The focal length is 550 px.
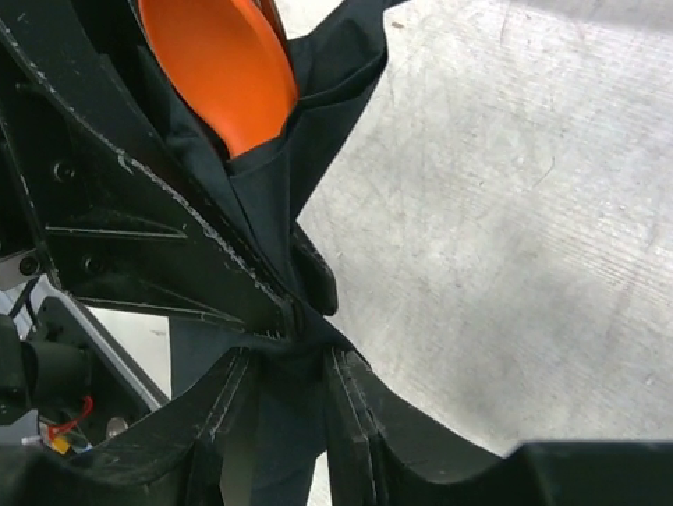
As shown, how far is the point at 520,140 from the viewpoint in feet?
1.134

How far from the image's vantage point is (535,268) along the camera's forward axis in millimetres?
327

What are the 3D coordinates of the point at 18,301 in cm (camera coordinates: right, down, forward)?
(-34.0, 5.2, 55.6)

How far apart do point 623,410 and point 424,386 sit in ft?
0.356

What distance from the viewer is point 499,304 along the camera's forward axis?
1.093 ft

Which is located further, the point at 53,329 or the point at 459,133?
the point at 53,329

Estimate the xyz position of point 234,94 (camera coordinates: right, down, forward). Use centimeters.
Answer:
(-2.1, -3.2, 11.1)

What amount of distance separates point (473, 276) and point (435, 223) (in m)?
0.043

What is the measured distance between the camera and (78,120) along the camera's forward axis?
128 mm

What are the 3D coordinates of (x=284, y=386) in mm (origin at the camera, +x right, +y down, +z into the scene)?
(-14, 36, 145)

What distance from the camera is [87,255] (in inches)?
6.33

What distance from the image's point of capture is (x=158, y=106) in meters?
0.143

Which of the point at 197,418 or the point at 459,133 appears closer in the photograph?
the point at 197,418

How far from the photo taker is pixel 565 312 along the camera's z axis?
0.315m

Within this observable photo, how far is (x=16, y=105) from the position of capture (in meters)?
0.138

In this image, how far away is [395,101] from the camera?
39.5 centimetres

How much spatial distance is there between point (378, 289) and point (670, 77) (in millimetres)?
202

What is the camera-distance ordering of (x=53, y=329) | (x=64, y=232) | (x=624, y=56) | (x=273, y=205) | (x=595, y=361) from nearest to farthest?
(x=273, y=205) < (x=64, y=232) < (x=595, y=361) < (x=624, y=56) < (x=53, y=329)

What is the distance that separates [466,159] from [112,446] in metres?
0.320

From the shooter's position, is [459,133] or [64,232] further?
[459,133]

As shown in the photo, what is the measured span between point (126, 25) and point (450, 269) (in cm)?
25.4

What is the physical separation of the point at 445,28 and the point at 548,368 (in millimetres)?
233

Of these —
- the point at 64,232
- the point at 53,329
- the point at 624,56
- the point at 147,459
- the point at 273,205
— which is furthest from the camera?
the point at 53,329
